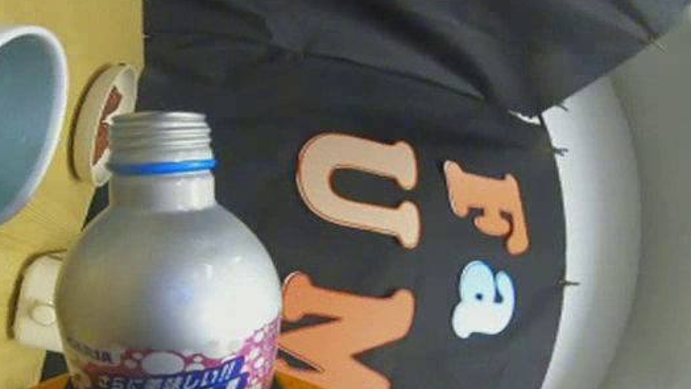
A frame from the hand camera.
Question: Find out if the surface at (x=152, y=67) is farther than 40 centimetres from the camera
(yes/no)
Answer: Yes.

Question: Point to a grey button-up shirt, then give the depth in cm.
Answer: No grey button-up shirt in this image.

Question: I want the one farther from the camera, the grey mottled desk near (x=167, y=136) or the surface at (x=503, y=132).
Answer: No grey mottled desk in this image.

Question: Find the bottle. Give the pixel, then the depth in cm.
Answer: (x=172, y=317), 9 centimetres

